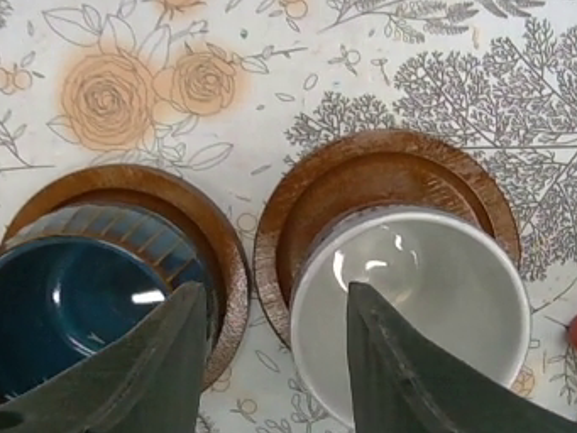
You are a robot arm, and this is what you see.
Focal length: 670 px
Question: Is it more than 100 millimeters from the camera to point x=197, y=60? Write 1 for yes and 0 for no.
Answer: 1

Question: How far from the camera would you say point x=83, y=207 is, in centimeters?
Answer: 23.8 centimeters

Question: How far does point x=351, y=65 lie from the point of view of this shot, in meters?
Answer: 0.274 meters

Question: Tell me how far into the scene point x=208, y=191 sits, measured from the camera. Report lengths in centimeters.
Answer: 28.4 centimeters

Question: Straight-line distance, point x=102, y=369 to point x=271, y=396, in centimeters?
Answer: 21.2 centimeters

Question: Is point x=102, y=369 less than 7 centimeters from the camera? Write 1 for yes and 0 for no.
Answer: 0

